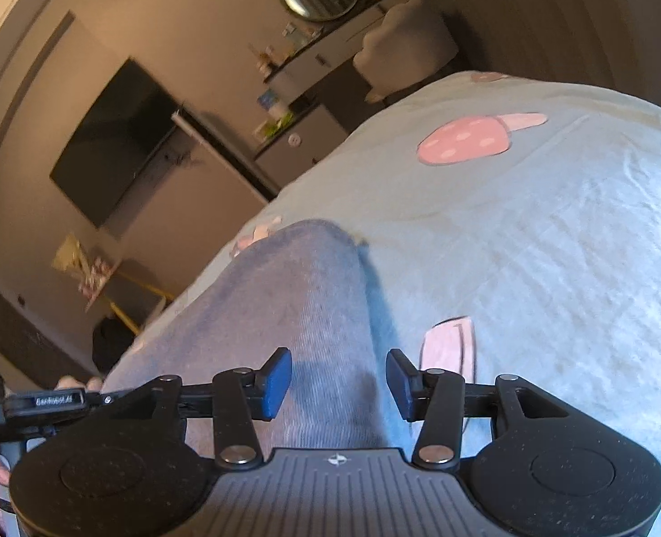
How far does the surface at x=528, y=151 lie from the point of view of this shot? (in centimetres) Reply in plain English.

The estimated depth of the surface at x=528, y=151 from the camera is 25.4cm.

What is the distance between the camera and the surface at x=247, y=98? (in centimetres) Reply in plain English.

Along the camera's viewing axis, the surface at x=247, y=98 is 164.8cm out.

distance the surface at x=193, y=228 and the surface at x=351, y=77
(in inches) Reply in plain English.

The distance separating the surface at x=193, y=228 and the surface at x=351, y=77 is roughly 52.3in.

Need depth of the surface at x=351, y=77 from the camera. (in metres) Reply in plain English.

Looking through the camera, the surface at x=351, y=77 is about 1.388m away.

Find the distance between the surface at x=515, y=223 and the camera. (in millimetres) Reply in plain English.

The range from the camera to the surface at x=515, y=223 is 215mm.

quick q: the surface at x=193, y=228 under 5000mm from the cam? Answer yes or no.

Yes.

